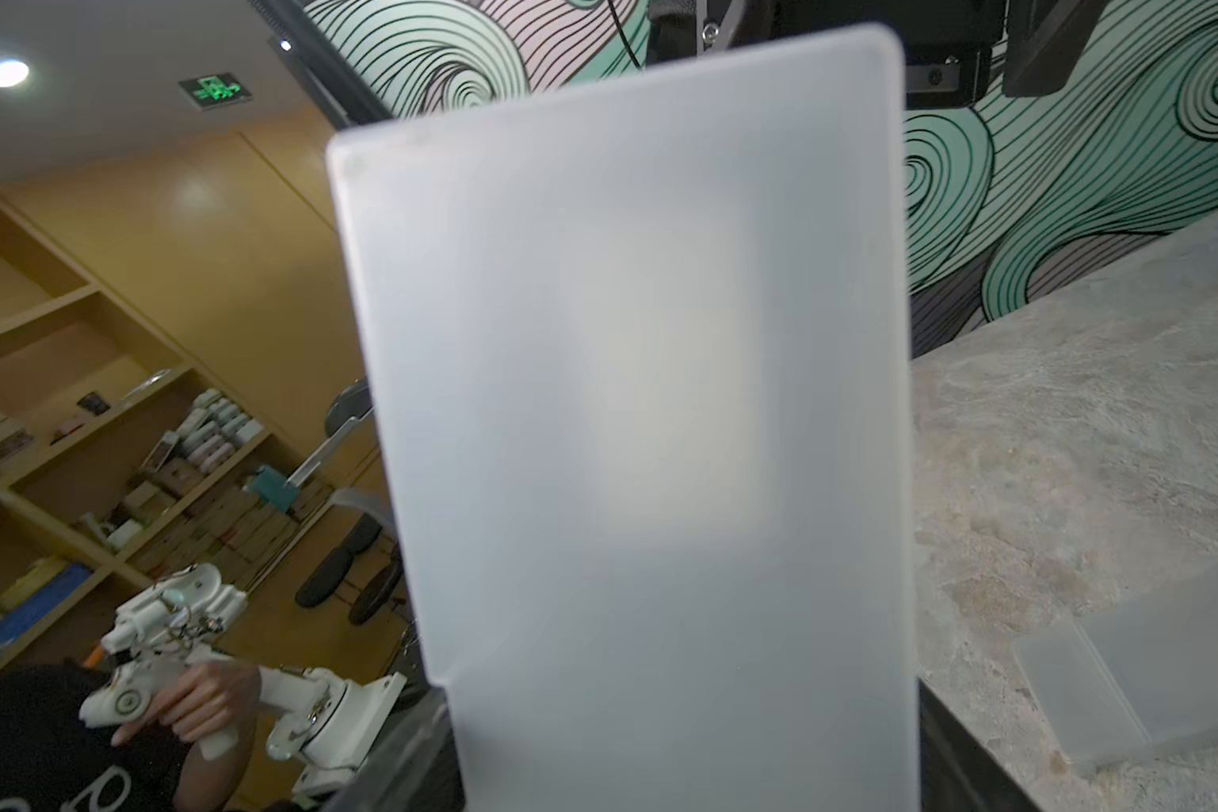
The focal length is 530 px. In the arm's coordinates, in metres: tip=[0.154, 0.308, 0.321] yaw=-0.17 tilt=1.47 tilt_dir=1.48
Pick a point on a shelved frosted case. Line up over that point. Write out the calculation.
Shelved frosted case: pixel (624, 256)
Spot straight below the gripper: (672, 703)
Offset right in the image ≈ 0.039 m, after correcting for the viewing angle (in raw pixels, the point is left of the landing spot)
Offset up in the image ≈ 0.011 m
Image right, in the arm's axes = (cos(yaw), sin(yaw)) = (cos(-0.17), sin(-0.17)) = (0.986, -0.169)
Image up, in the arm's axes = (-sin(yaw), cos(yaw)) = (0.169, 0.986)
Move = offset right * image right + offset up * image up = 0.039 * (0.986, -0.169) + 0.011 * (0.169, 0.986) = (0.040, 0.004) m
Goal = tip + move = (0.154, 0.308) + (0.040, 0.004) = (0.194, 0.312) m
Distance to move = sqrt(0.040^2 + 0.004^2) = 0.040 m
Lined up before the move (within 0.02 m)? 0.040 >= 0.02, so no
